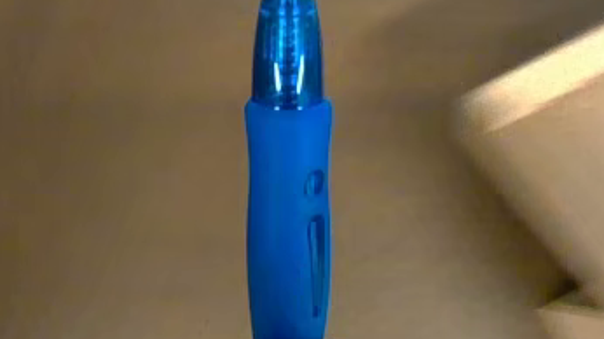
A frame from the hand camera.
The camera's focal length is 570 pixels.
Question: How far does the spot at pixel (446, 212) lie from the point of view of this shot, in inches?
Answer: ~15.7 inches

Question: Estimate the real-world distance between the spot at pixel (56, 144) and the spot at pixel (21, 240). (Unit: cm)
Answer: ~7.2 centimetres

